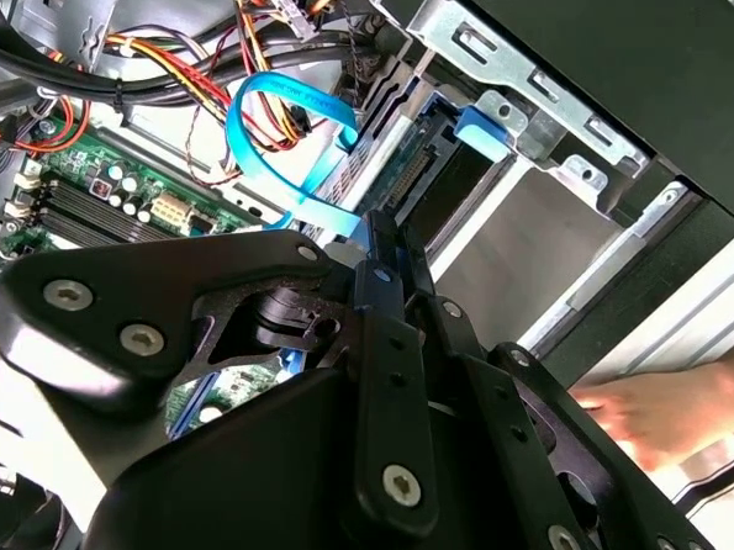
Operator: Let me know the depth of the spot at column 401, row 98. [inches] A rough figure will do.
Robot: About 7 inches from the camera.
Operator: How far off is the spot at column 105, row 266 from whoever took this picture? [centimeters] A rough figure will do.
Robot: Roughly 8 centimeters.
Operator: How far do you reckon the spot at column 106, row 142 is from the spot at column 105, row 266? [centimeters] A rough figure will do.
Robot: 25 centimeters
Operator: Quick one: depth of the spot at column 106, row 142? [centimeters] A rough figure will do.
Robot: 28 centimeters.
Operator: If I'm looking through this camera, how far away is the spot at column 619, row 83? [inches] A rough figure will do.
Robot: Somewhere near 5 inches.
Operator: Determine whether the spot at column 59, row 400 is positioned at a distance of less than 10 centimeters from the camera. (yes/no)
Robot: Yes
